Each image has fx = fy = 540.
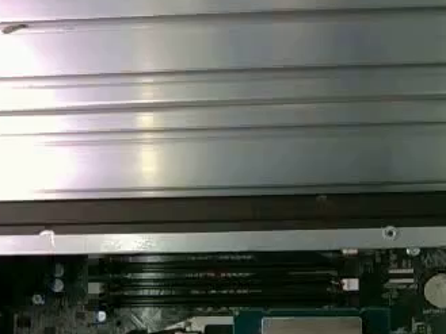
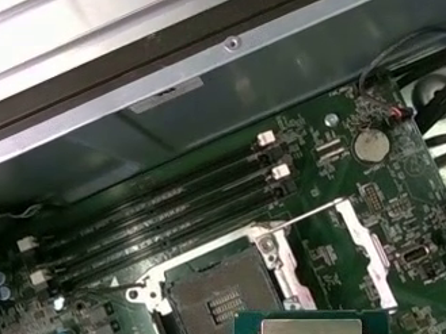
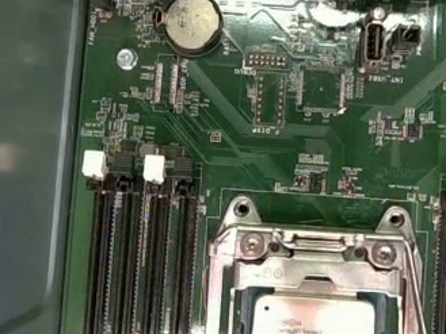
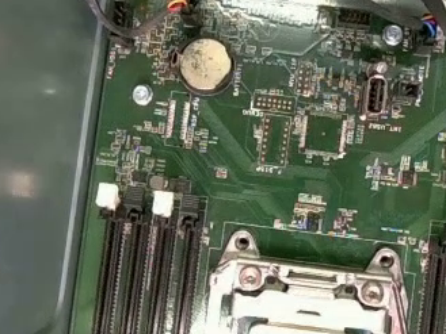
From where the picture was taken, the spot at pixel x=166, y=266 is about 209 millimeters away.
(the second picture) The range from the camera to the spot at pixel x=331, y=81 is 303 millimeters.
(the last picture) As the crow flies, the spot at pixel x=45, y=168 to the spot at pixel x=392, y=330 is 138 millimeters.
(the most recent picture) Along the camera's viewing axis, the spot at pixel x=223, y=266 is 204 millimeters out.
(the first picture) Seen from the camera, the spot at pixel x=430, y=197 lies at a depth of 172 millimeters.
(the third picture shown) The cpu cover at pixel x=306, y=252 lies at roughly 186 millimeters from the camera.
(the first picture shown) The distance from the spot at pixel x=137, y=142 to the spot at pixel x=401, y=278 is 192 millimeters.
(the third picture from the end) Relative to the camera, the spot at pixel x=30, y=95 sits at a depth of 176 millimeters.
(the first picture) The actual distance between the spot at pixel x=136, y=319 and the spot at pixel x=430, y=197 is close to 214 millimeters.
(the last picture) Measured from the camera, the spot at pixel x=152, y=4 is 215 millimeters away.
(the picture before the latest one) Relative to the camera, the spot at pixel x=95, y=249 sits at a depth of 195 millimeters.
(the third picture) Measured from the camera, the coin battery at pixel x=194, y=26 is 193 millimeters away.
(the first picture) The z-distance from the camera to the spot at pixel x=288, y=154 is 355 millimeters.
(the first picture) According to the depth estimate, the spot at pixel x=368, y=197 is 175 millimeters from the camera.
